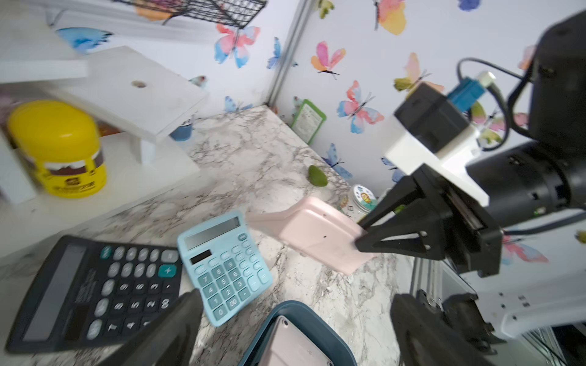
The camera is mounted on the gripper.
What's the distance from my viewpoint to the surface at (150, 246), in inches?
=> 12 inches.
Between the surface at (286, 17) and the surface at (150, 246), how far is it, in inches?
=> 25 inches.
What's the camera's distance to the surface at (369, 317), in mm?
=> 446 millimeters.
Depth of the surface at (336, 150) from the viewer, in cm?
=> 77 centimeters.
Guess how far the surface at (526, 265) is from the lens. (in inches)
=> 24 inches.
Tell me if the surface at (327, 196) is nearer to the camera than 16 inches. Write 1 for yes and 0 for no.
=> 0
